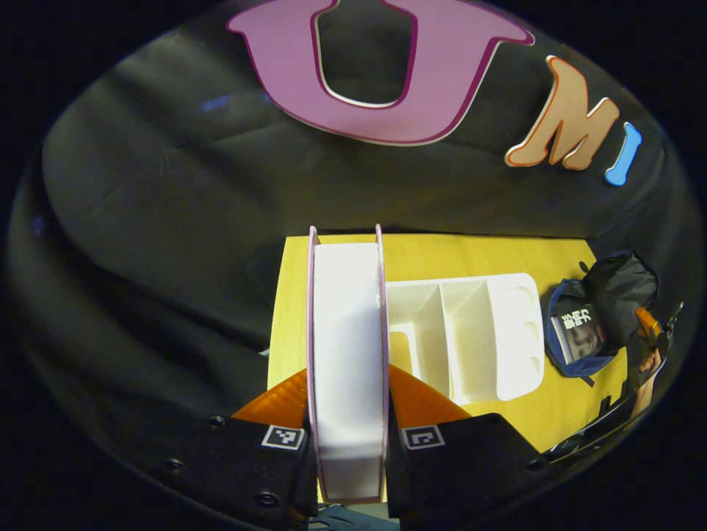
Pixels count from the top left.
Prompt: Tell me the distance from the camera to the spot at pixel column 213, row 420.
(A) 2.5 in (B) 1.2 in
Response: (A) 2.5 in

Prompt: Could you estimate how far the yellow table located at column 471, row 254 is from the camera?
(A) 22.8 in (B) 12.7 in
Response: (A) 22.8 in

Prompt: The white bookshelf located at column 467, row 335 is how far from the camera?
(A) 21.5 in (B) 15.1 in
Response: (B) 15.1 in

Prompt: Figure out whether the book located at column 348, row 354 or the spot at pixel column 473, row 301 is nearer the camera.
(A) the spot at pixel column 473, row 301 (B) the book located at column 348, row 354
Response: (B) the book located at column 348, row 354

